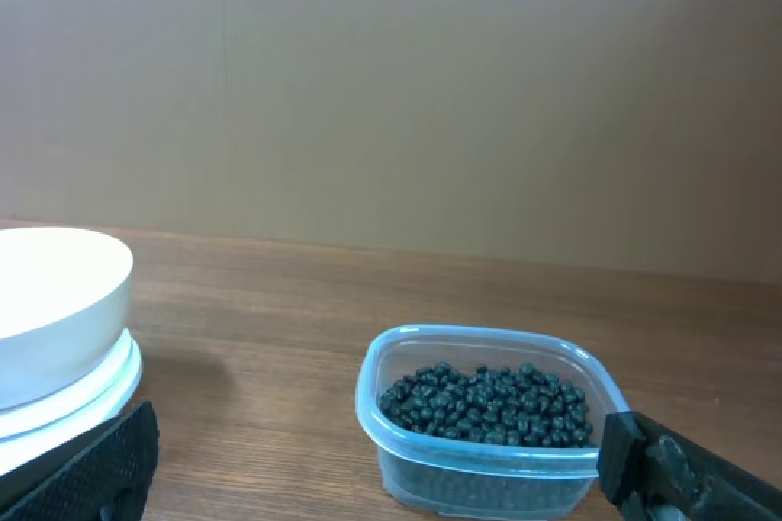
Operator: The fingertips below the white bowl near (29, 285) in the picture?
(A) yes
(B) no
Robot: A
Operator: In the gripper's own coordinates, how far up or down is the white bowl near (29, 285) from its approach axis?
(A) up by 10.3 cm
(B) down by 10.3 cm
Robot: B
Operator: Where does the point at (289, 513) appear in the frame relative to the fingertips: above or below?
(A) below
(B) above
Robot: A
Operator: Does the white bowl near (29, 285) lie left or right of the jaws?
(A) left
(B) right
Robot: A
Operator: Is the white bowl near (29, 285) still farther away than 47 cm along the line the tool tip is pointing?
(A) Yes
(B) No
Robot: B
